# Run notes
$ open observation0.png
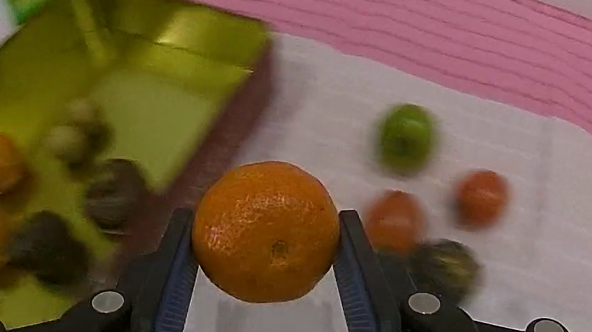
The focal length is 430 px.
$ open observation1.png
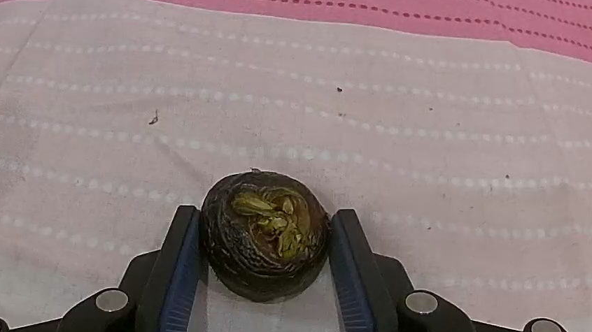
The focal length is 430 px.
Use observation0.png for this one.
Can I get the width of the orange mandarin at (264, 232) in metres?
0.038
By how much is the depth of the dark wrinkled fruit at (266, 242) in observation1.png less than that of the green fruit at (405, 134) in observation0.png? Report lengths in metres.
0.111
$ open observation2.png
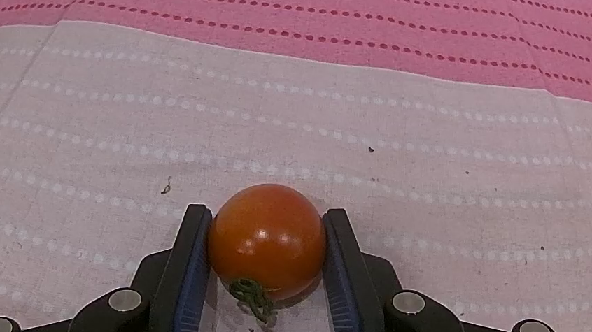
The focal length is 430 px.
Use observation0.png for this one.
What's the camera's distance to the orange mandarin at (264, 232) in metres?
0.100
